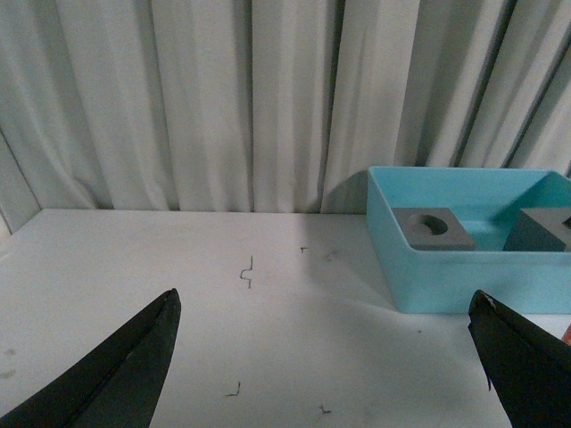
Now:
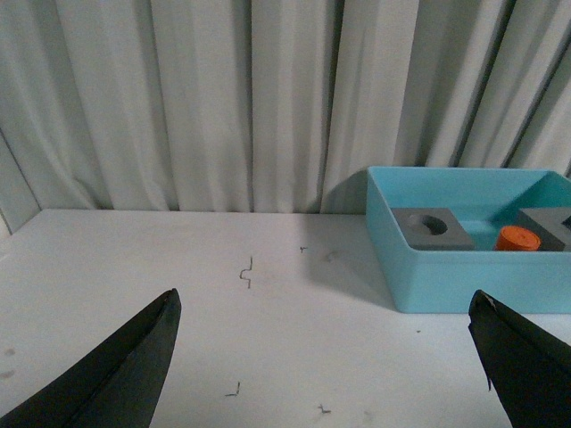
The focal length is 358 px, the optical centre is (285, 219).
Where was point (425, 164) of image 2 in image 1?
[425, 164]
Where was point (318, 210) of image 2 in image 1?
[319, 210]
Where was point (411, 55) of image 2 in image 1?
[412, 55]
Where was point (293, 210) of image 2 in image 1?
[293, 210]
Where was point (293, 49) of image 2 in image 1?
[294, 49]
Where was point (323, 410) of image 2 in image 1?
[323, 410]
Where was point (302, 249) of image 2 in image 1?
[302, 249]
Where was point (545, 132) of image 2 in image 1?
[546, 132]
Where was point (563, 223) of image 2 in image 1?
[563, 223]
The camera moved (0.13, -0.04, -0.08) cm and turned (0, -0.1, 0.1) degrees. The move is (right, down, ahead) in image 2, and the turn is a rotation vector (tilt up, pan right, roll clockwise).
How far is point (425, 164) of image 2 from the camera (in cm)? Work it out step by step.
Same point in image 1: (425, 164)
Lens distortion: small
Corrected for the turn = (425, 164) rotated by (0, 0.1, -0.1) degrees = (426, 164)
Shift in x = 426 - 425 = 1 px, too small to triangulate
Estimated depth ~ 59.6 cm
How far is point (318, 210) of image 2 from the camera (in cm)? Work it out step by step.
Same point in image 1: (319, 210)
Lens distortion: small
Corrected for the turn = (319, 210) rotated by (0, 0.1, -0.1) degrees = (320, 210)
Shift in x = 320 - 318 = 2 px, too small to triangulate
Estimated depth ~ 64.8 cm
